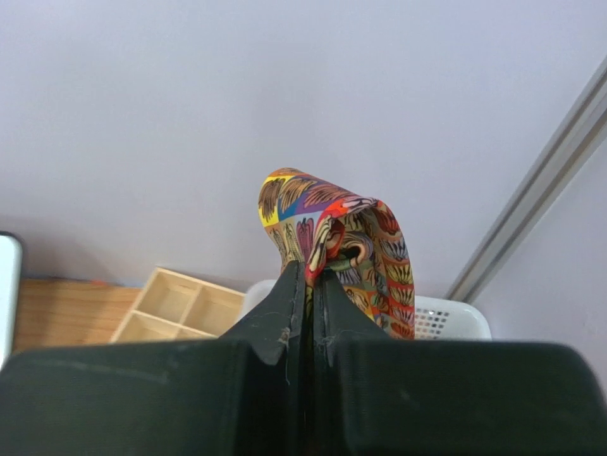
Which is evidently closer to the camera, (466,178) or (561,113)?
(561,113)

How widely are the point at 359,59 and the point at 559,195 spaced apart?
320mm

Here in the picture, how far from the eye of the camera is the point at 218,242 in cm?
63.7

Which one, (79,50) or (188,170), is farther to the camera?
(188,170)

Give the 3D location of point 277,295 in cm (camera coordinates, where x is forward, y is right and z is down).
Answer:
(10.9, -0.7, 1.8)

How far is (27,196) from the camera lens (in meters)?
0.57

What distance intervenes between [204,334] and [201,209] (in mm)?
197

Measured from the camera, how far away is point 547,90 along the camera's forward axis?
16.92 inches

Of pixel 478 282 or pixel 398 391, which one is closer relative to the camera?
pixel 398 391

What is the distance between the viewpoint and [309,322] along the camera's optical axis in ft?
0.34

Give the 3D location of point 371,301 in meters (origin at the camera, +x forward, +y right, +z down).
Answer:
(0.162, 0.027, 0.029)

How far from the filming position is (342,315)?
0.311ft

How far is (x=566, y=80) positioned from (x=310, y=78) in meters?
0.27

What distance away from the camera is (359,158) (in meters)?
0.51

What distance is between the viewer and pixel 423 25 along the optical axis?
0.38 m

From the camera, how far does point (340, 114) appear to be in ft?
1.51

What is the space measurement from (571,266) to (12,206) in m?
0.76

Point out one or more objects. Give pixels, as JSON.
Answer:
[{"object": "yellow-red floral tie", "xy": [341, 228]}]
